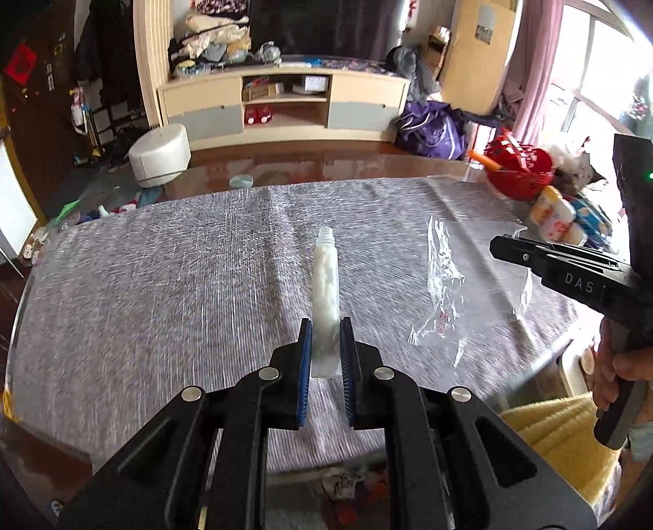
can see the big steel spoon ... no
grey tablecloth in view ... yes
